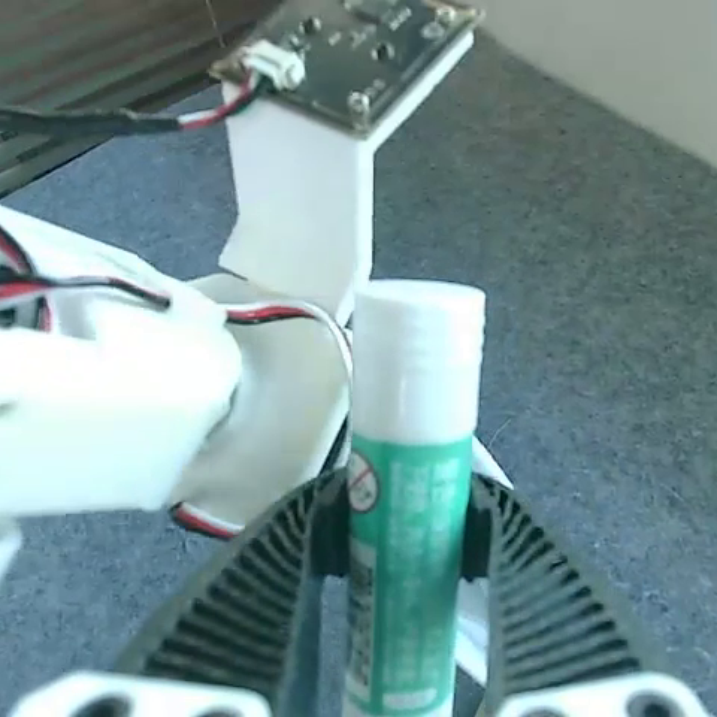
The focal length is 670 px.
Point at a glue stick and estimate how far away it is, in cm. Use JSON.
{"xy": [418, 329], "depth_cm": 10.4}
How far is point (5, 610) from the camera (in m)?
0.372
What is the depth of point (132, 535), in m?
0.392
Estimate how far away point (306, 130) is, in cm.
13.1
